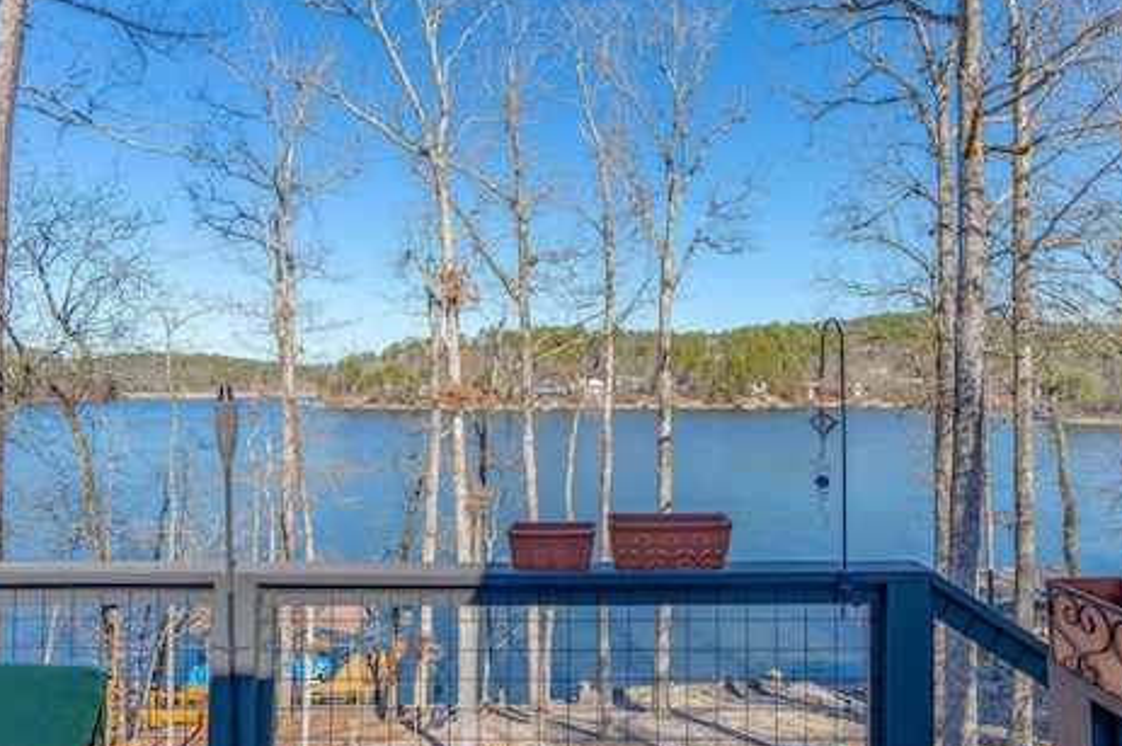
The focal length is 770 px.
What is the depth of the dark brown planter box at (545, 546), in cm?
222.3
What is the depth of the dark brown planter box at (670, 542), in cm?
222.1
